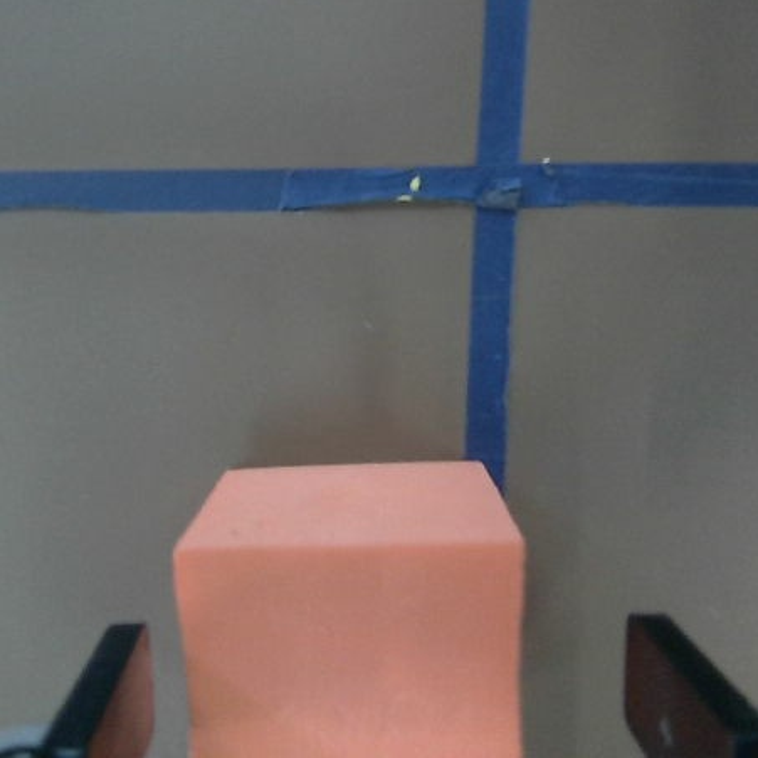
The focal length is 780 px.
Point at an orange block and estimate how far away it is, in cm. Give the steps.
Position in the image: (348, 597)
Opposite edges: (180, 610), (520, 610)
Span in the image = 520 - 180 = 340 px
Actual span ≈ 5.8 cm
Distance = focal length × actual span / span in the image = 780 × 5.8 / 340 = 13.3 cm
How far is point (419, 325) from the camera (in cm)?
18.7
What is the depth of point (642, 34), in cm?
17.7
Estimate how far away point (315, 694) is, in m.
0.13
